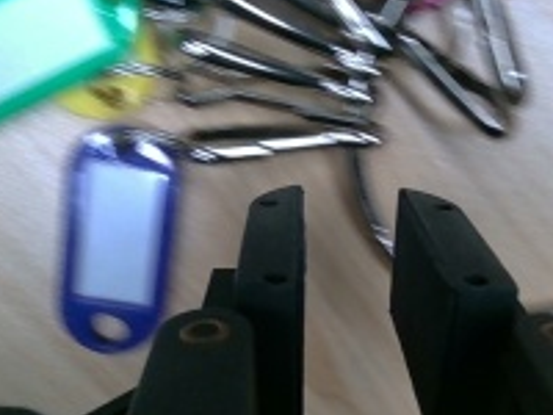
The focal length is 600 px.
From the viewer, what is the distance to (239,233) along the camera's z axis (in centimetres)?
12.4

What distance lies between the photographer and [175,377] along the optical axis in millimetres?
63

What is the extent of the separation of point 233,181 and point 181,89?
0.80 inches

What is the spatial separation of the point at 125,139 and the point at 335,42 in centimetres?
4.4

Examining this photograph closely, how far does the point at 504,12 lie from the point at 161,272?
0.281ft

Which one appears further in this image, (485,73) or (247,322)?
(485,73)

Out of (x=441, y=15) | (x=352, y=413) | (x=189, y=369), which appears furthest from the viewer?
(x=352, y=413)

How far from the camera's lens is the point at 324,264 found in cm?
12.7

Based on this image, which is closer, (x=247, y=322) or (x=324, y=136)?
(x=247, y=322)

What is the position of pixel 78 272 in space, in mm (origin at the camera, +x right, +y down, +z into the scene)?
(-39, 13, 121)

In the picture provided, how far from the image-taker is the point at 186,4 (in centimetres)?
10.8

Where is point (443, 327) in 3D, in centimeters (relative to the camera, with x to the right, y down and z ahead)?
(2.1, 1.5, 7.4)

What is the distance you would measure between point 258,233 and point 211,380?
2.9cm

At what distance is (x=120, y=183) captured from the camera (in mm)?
117

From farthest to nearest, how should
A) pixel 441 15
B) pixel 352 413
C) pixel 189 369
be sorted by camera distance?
pixel 352 413 → pixel 441 15 → pixel 189 369

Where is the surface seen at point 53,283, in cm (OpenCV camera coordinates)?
(-4.5, 1.6, 12.4)

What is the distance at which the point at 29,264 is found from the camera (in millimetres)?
123

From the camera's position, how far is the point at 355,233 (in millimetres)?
126

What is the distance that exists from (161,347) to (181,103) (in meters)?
0.060

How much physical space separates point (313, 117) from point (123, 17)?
3.9 centimetres

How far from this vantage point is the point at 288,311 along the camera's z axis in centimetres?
7.4

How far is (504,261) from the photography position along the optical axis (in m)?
0.130
